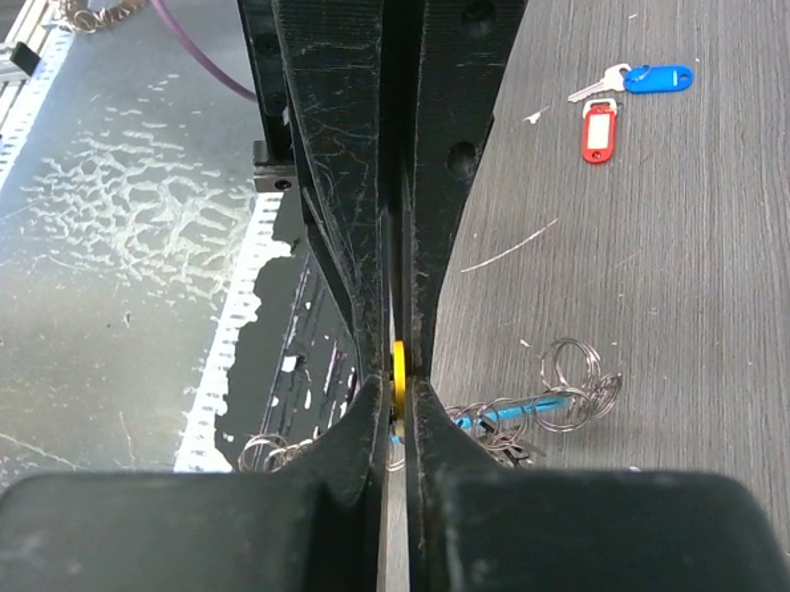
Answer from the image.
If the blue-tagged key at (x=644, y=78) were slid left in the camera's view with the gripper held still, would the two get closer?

yes

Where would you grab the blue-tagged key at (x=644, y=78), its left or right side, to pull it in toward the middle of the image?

left

